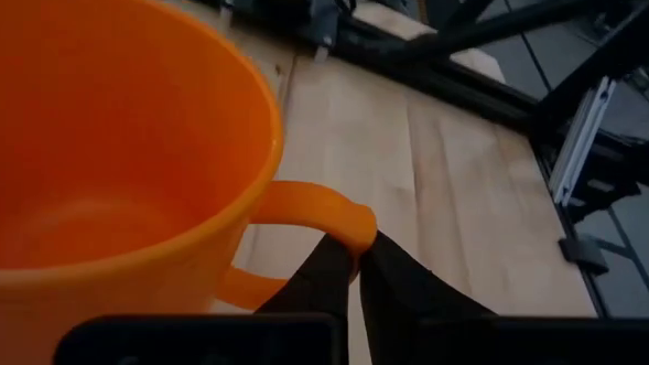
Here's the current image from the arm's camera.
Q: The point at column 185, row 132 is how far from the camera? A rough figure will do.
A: 13 cm
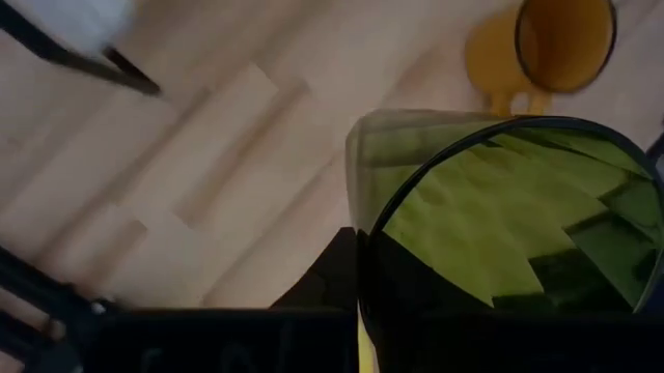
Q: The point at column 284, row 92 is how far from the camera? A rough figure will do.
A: 36 cm
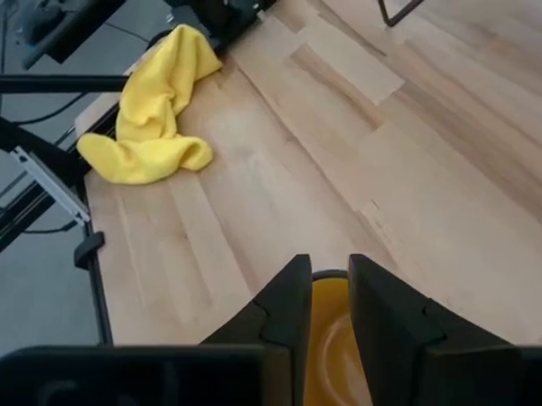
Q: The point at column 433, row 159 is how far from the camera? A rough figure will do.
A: 35 cm
